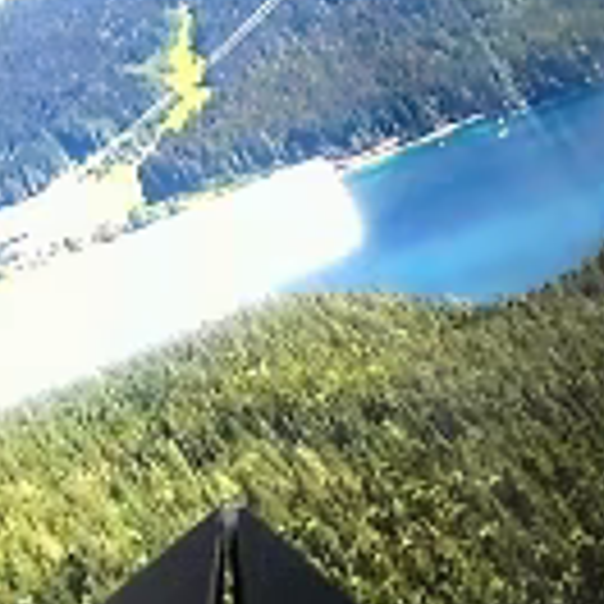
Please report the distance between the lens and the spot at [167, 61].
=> 48.2 centimetres
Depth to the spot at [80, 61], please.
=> 47.2 centimetres
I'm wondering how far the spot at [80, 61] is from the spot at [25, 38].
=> 2.5 centimetres
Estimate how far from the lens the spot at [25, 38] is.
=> 46.9 centimetres
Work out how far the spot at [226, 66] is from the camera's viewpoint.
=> 49.1 centimetres
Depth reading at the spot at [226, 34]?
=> 49.8 centimetres
